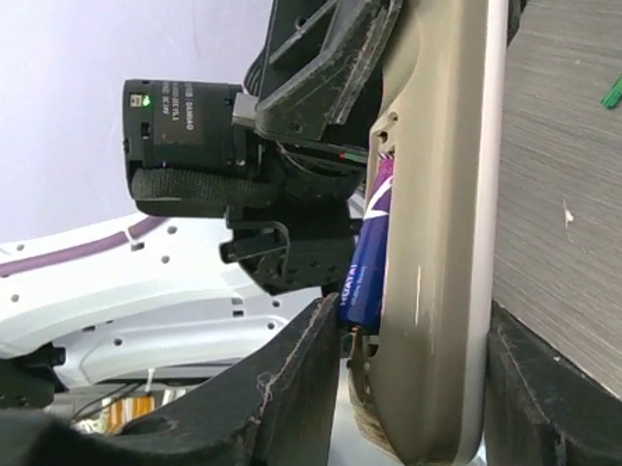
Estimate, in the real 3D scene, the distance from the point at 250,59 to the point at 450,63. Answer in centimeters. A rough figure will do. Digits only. 64
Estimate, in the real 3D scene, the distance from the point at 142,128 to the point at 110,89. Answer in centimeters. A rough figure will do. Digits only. 44
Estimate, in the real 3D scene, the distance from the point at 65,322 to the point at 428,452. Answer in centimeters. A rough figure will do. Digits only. 33
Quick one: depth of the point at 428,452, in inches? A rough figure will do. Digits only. 4
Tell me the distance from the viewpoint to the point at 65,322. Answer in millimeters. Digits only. 402
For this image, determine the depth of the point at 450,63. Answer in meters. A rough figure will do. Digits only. 0.12
